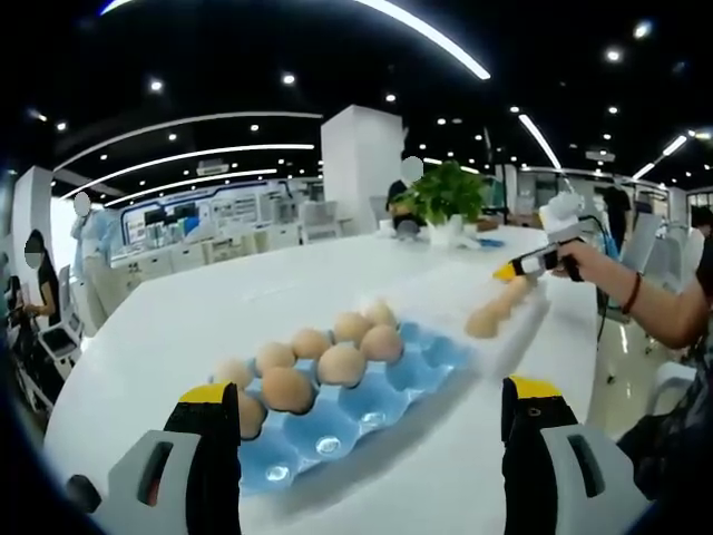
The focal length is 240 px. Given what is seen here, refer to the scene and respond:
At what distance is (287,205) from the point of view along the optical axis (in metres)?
3.478

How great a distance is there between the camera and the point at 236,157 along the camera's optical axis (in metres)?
5.239

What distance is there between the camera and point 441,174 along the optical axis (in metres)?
0.816

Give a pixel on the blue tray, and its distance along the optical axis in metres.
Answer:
(429,362), 0.217 metres

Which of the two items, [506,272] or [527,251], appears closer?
[506,272]

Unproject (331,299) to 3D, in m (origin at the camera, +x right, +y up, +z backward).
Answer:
(-0.069, -0.052, -0.469)

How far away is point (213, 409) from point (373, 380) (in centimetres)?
14.2

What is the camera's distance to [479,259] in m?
0.712

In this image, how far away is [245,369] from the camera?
0.609 feet

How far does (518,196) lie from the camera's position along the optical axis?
225.25 inches

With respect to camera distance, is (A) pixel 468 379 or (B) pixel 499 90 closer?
(A) pixel 468 379

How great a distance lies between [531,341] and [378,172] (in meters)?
3.786

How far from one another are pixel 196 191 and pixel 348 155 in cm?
474.7

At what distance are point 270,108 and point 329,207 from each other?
2198mm

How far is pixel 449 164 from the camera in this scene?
31.15 inches

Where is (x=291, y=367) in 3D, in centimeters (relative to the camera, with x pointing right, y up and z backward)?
(-6.9, -8.8, -20.1)

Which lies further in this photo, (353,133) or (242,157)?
(242,157)

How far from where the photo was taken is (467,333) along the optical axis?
0.246 metres
